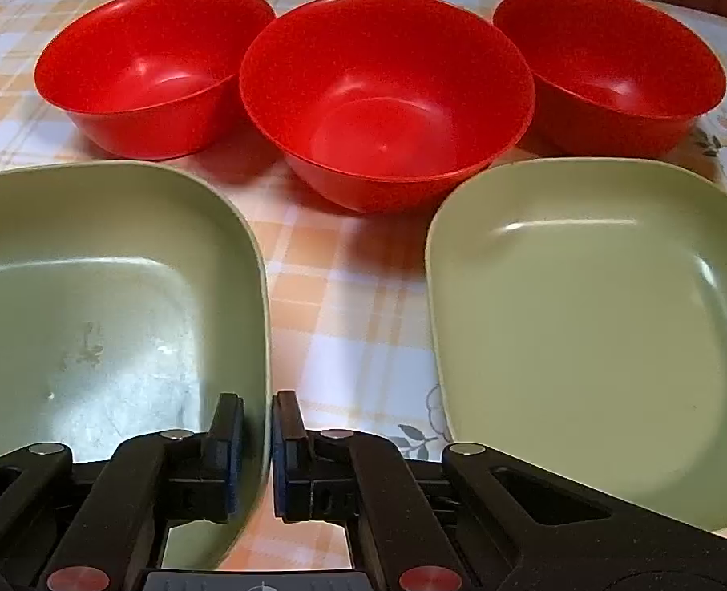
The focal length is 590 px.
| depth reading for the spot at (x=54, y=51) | 0.254 metres |
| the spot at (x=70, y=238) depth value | 0.186 metres |
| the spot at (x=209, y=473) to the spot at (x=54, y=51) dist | 0.257 metres |
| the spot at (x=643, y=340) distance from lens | 0.213 metres |
